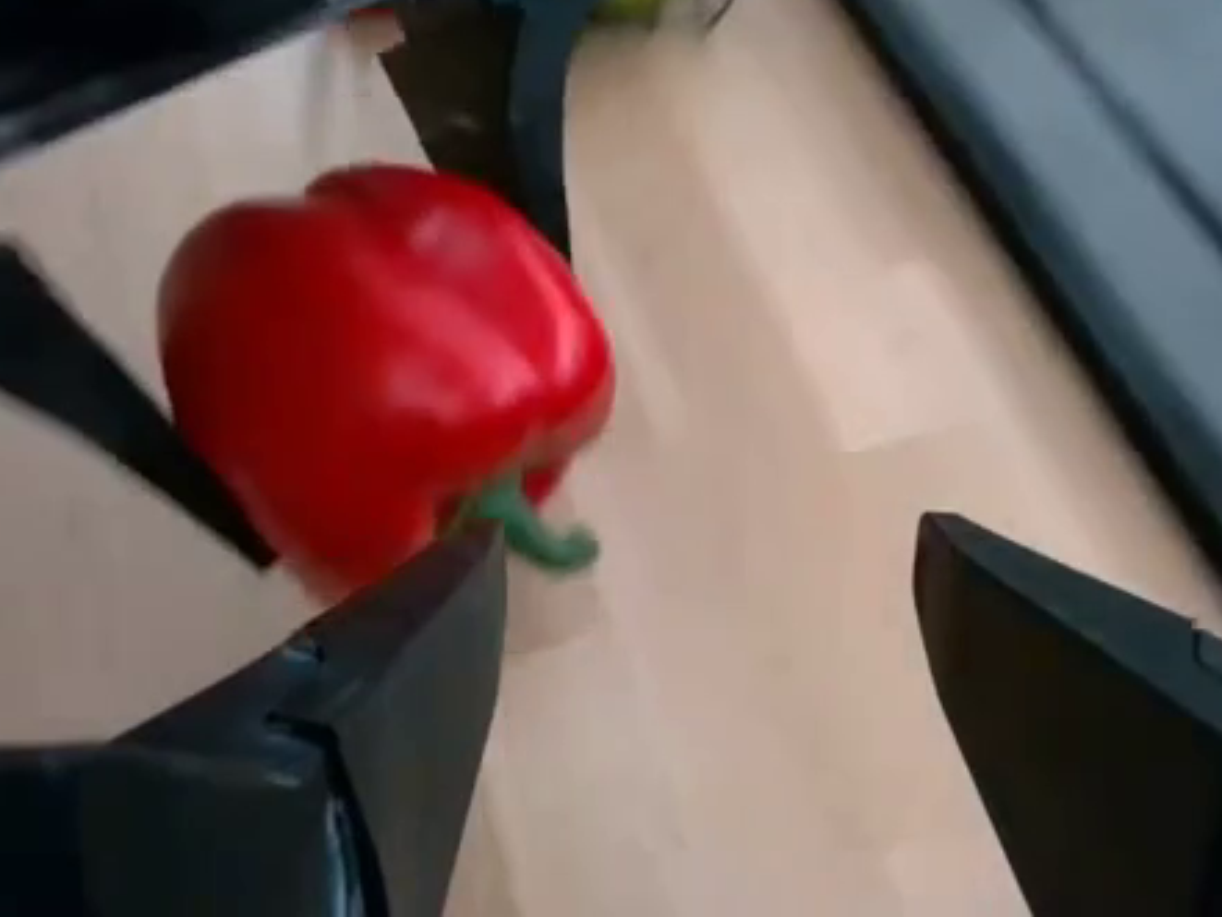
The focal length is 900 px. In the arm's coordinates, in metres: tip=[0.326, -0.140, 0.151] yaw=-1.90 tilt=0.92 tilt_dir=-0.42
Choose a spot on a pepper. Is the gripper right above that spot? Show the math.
Pepper: pixel (381, 375)
Going straight down, the gripper lands at: (575, 795)
Offset right in the picture ≈ -0.044 m
Offset up in the picture ≈ 0.036 m
Picture right, in the arm's axes = (cos(yaw), sin(yaw)) = (cos(-1.90), sin(-1.90)) = (-0.323, -0.946)
Picture up, in the arm's axes = (-sin(yaw), cos(yaw)) = (0.946, -0.323)
Move = offset right × picture right + offset up × picture up = -0.044 × (-0.323, -0.946) + 0.036 × (0.946, -0.323) = (0.048, 0.030) m
Target = tip + move = (0.326, -0.140) + (0.048, 0.030) = (0.374, -0.110) m
Distance to move = √(0.048² + 0.030²) = 0.057 m
Lined up (within 0.02 m)? 0.057 ≥ 0.02, so no
